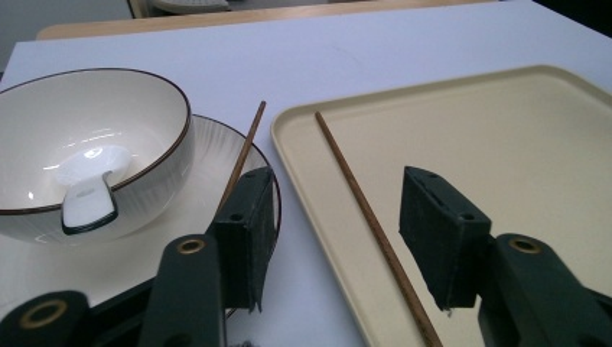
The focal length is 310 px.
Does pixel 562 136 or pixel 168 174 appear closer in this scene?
pixel 168 174

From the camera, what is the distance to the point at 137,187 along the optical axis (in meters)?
0.145

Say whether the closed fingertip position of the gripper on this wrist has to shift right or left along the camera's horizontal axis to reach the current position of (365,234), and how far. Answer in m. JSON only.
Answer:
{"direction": "right", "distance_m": 0.031}

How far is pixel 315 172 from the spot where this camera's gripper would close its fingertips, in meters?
0.134

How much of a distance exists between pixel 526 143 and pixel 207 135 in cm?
28.8

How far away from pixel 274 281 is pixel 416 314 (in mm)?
84

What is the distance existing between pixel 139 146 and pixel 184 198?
0.046m

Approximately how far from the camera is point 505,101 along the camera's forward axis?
1.108ft

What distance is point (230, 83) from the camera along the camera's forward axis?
0.325m

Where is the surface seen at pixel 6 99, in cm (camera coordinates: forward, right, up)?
(17.5, -16.9, 4.2)

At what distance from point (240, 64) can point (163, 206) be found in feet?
0.750

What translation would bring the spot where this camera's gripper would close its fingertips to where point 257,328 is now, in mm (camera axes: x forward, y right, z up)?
(57, -36, -77)

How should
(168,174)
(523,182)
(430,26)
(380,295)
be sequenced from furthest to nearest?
(430,26) > (523,182) > (380,295) > (168,174)

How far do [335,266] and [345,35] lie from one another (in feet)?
1.112

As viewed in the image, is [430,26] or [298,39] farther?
[430,26]

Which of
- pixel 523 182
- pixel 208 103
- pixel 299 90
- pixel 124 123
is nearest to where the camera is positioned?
pixel 124 123

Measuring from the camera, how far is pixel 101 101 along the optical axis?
0.203 meters

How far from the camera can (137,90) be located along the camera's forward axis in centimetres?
20.4

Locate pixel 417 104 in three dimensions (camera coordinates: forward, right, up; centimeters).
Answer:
(32.1, 11.4, 7.1)

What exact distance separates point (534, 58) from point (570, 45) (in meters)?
0.093

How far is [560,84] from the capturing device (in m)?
0.372

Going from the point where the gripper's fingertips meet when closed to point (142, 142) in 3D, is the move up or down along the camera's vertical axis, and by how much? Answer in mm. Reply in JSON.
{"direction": "up", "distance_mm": 29}

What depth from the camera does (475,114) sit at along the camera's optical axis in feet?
1.040

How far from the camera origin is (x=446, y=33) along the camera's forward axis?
1.470 feet

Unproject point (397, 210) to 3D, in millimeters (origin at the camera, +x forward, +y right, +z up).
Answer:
(229, 67, -27)

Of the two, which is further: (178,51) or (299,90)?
(178,51)

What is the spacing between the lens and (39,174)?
184 millimetres
